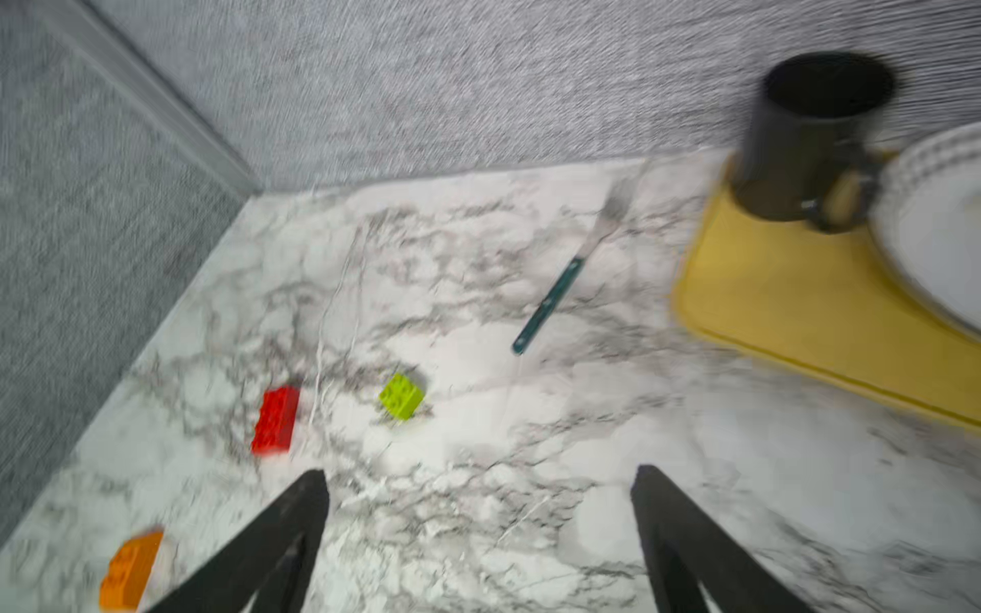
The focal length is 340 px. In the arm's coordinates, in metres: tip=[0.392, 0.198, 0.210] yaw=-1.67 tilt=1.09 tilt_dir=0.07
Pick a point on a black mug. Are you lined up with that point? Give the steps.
Black mug: pixel (819, 100)
Where the gripper would land, going straight down: (561, 530)
Error right in the picture: about 0.254 m
Error up in the picture: about 0.277 m
Picture right, in the arm's axes = (cos(yaw), sin(yaw)) = (cos(-1.67), sin(-1.67)) = (-0.099, -0.995)
Picture up, in the arm's axes = (-sin(yaw), cos(yaw)) = (0.995, -0.099)
Move = error right * picture right + error up * picture up = 0.254 * (-0.099, -0.995) + 0.277 * (0.995, -0.099) = (0.250, -0.280) m
Goal = tip + move = (0.392, 0.198) + (0.250, -0.280) = (0.642, -0.082) m
Length of the move = sqrt(0.250^2 + (-0.280)^2) = 0.375 m
Lined up (within 0.02 m)? 0.375 >= 0.02, so no
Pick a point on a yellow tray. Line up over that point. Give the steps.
Yellow tray: pixel (785, 292)
Where the gripper would land, going straight down: (561, 530)
Error right in the picture: about 0.202 m
Error up in the picture: about 0.155 m
Picture right, in the arm's axes = (cos(yaw), sin(yaw)) = (cos(-1.67), sin(-1.67)) = (-0.099, -0.995)
Picture up, in the arm's axes = (-sin(yaw), cos(yaw)) = (0.995, -0.099)
Move = error right * picture right + error up * picture up = 0.202 * (-0.099, -0.995) + 0.155 * (0.995, -0.099) = (0.134, -0.216) m
Goal = tip + move = (0.392, 0.198) + (0.134, -0.216) = (0.526, -0.018) m
Length of the move = sqrt(0.134^2 + (-0.216)^2) = 0.254 m
Lined up to begin with (within 0.02 m)? 0.254 >= 0.02, so no
